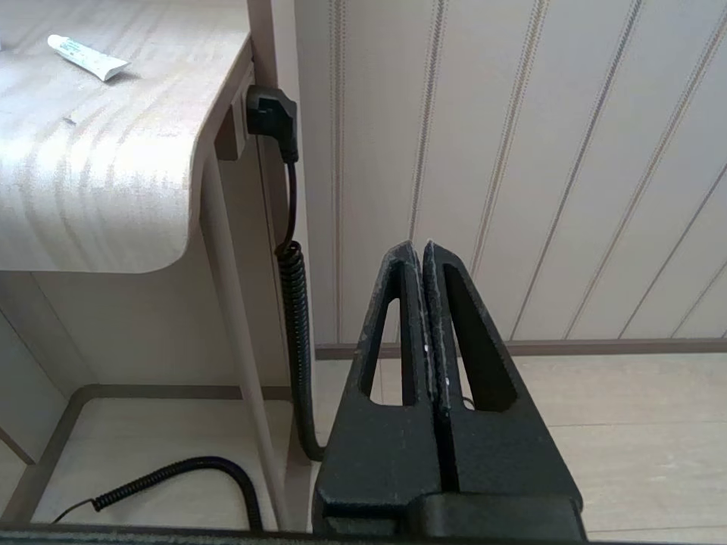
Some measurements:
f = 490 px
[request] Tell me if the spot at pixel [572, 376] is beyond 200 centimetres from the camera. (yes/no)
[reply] No
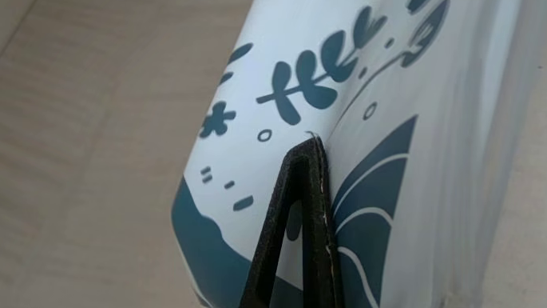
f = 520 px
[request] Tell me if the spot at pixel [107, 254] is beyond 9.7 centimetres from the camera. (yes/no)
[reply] Yes
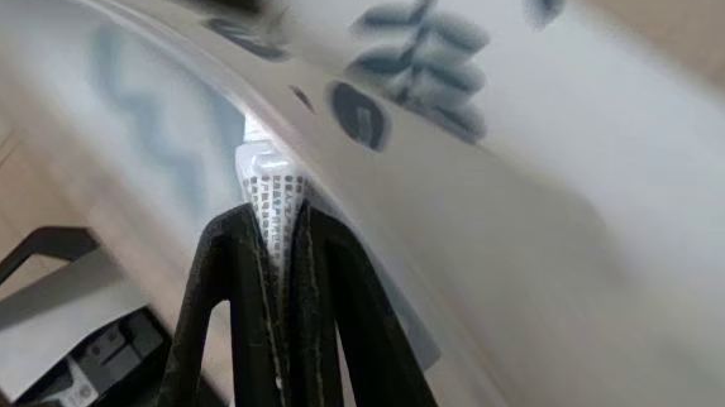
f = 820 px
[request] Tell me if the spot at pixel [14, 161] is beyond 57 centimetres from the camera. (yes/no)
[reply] Yes
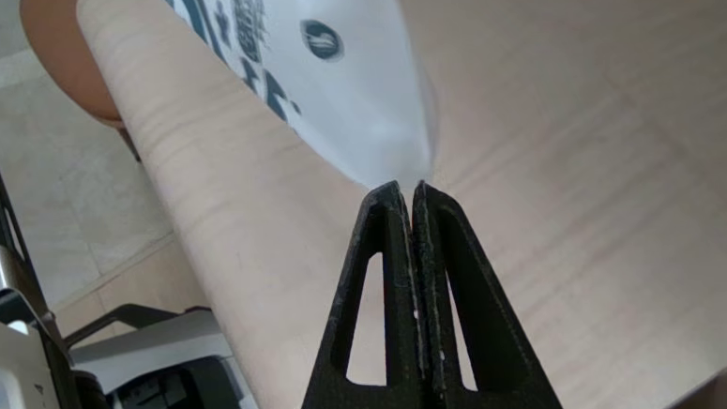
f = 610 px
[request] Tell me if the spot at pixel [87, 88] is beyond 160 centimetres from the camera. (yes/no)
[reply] No
